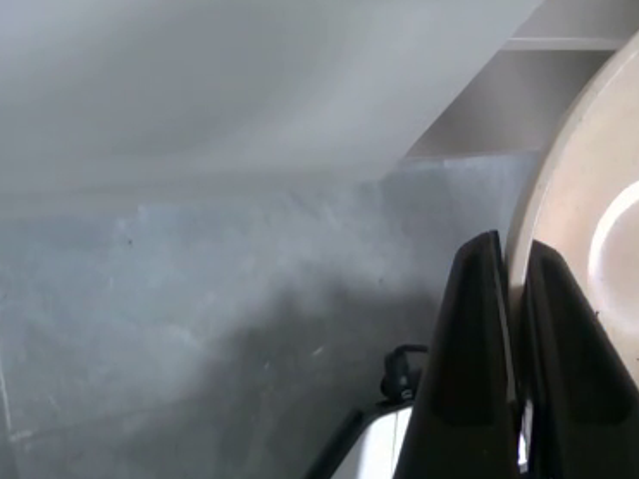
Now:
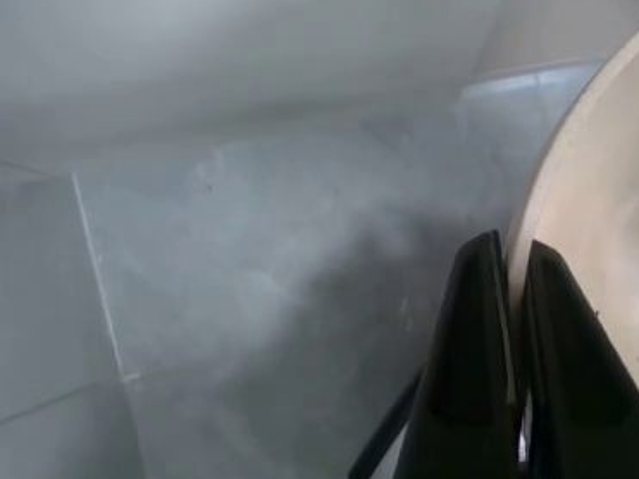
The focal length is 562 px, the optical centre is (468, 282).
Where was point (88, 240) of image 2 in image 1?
out of view
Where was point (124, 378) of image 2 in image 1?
[13, 436]
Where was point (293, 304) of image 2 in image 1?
[210, 358]
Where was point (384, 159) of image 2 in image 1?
[306, 224]
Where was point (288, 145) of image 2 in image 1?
[214, 206]
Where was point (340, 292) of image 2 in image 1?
[257, 347]
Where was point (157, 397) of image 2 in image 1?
[52, 456]
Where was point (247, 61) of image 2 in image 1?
[231, 139]
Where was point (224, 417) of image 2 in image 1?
[127, 476]
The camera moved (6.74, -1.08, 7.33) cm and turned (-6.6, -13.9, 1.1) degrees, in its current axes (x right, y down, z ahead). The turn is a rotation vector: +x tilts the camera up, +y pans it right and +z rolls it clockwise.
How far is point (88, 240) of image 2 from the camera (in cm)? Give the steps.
Match in image 1: out of view, so can't triangulate
Estimated depth ≈ 62.9 cm
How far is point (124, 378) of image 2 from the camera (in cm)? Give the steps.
Match in image 1: (13, 436)
Lens distortion: too large to triangulate
Estimated depth ≈ 64.5 cm
